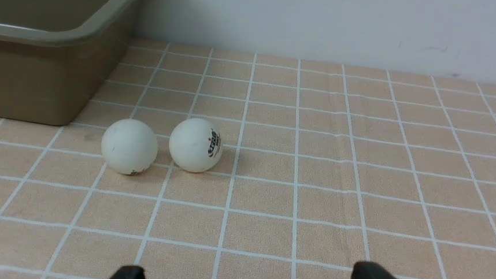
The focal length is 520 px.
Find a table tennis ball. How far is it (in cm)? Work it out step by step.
Position in the image: (130, 140)
Opposite edges: (101, 147), (158, 147)
Span in pixels = 158 − 101 = 57 px
Physical span ≈ 4.0 cm
Distance from the camera = focal length × physical span / span in pixels = 520 × 4.0 / 57 = 36.5 cm
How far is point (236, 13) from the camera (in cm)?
56.1
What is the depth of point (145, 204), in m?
0.36
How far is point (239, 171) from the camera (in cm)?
40.1
